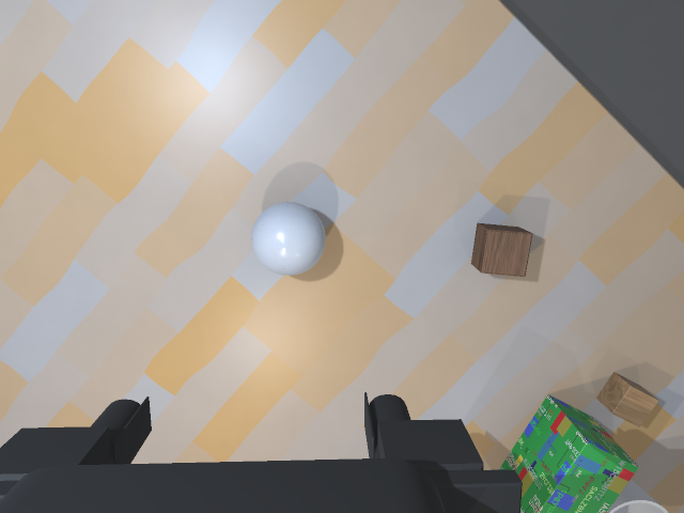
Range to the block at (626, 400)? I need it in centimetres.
About 50.0 cm
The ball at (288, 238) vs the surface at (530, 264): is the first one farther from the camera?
No
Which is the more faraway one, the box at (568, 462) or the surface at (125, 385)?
The surface at (125, 385)
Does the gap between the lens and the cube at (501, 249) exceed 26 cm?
Yes
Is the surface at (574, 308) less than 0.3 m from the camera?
No
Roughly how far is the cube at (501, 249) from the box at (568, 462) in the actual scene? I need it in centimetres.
About 19.9 cm
